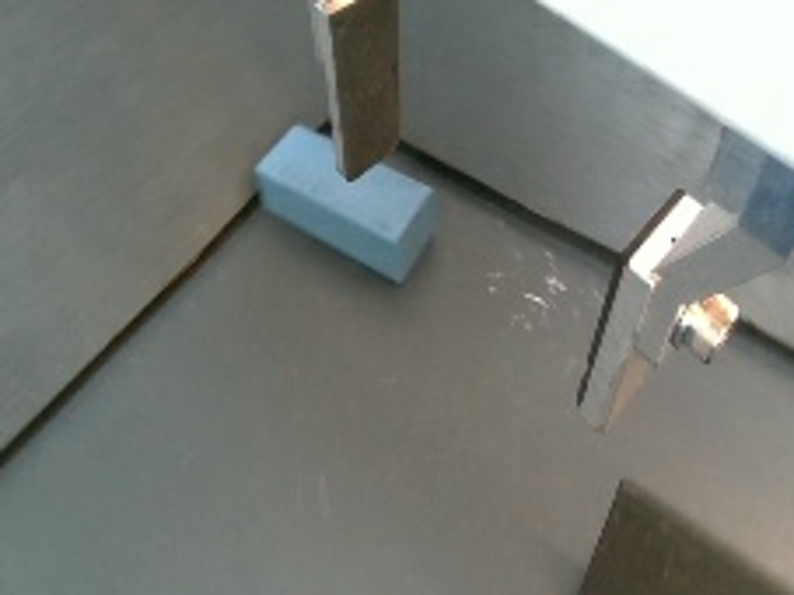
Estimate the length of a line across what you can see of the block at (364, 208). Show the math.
Physical size ≈ 10.5 cm
Edges: (267, 154), (426, 242)
Size in pixels = √((426 - 267)² + (242 - 154)²) = 182 px
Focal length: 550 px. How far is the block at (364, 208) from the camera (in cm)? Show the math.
Distance = focal length × physical size / size in pixels = 550 × 10.5 / 182 = 31.7 cm
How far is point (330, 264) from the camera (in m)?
0.323
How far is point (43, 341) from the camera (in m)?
0.267
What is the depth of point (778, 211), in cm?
8.9
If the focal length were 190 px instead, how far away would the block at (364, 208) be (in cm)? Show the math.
Distance = focal length × physical size / size in pixels = 190 × 10.5 / 182 = 11.0 cm
